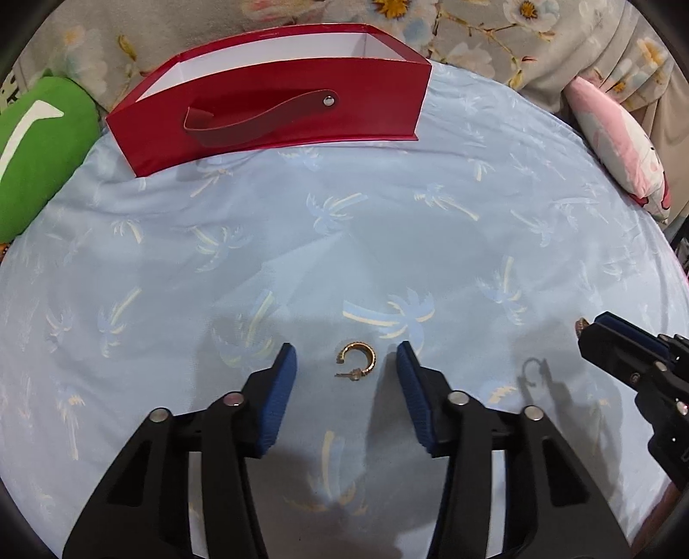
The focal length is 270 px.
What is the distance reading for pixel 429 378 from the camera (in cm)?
9.0

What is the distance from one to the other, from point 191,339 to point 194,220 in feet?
0.32

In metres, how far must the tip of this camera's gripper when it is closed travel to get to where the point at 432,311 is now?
0.06

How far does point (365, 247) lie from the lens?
168 millimetres

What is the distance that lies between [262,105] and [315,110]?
5.0 centimetres

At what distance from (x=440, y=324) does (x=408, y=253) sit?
0.05m

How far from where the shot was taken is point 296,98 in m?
0.19

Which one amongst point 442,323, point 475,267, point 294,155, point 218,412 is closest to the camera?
point 218,412

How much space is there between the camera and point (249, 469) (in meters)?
0.09

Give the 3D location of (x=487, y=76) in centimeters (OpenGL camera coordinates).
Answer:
(33.0, 46.8, -40.9)

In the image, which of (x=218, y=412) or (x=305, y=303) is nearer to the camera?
(x=218, y=412)

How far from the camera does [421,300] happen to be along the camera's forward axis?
0.15 meters

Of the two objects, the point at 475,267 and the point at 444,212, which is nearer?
the point at 475,267

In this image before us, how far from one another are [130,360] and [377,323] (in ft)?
0.49

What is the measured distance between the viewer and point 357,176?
0.21m

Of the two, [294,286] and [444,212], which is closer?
[294,286]

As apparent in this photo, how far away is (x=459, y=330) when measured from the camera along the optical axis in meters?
0.14

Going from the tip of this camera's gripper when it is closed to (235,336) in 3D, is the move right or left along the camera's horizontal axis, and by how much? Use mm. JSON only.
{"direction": "left", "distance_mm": 58}

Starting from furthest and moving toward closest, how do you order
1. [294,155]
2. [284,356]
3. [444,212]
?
[294,155], [444,212], [284,356]

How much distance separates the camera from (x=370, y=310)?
144mm

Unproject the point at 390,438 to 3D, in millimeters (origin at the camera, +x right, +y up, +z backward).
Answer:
(22, -74, -106)

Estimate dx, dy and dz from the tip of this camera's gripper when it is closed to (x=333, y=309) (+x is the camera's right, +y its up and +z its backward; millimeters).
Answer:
(-5, 18, -13)

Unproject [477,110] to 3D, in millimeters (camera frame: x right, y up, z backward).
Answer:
(223, 282, -337)

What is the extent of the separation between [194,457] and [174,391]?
37 millimetres

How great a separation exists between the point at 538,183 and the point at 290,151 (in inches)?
11.21

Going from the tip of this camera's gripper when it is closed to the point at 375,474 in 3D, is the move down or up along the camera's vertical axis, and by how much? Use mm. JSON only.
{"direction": "down", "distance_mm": 54}

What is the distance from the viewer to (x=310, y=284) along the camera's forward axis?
0.15 meters
